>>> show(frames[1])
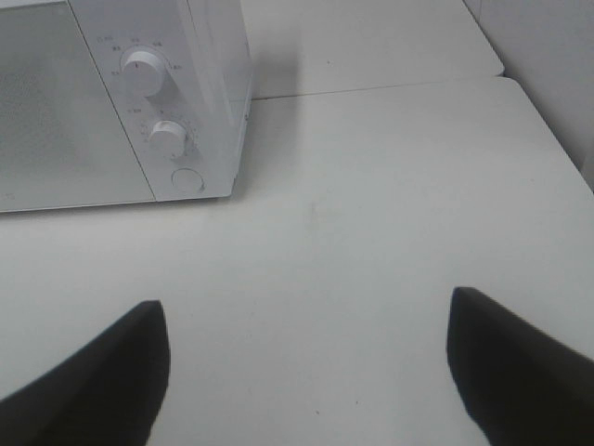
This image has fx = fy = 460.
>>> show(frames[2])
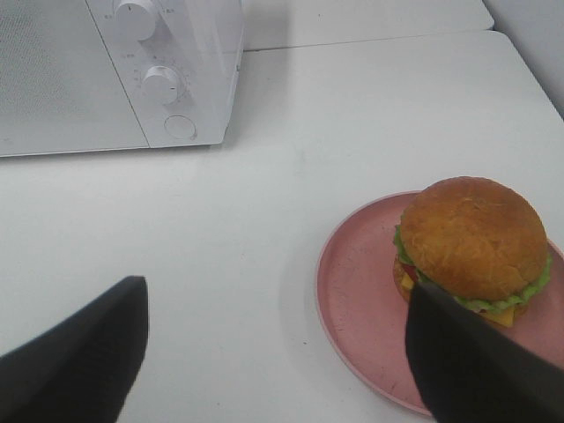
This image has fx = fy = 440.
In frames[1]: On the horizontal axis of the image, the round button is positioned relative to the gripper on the left.
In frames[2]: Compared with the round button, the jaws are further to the right in the image.
